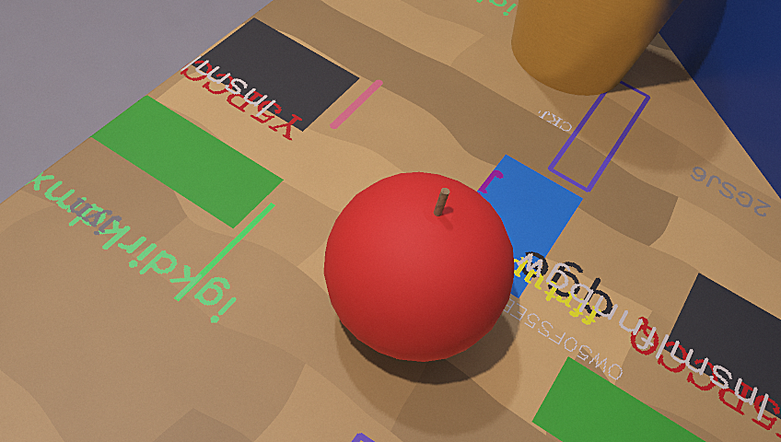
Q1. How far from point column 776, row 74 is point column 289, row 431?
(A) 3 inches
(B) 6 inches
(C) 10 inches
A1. (C)

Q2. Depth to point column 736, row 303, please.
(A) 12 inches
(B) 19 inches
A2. (A)

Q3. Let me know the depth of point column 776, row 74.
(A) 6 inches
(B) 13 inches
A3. (B)

